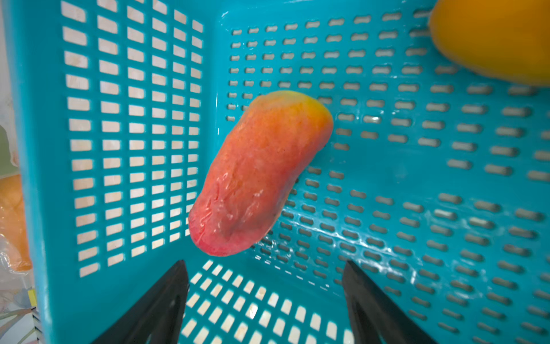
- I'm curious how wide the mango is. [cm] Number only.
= 4.4
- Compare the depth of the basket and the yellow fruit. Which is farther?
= basket
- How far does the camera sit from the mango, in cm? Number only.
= 9.7
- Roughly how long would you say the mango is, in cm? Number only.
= 9.5
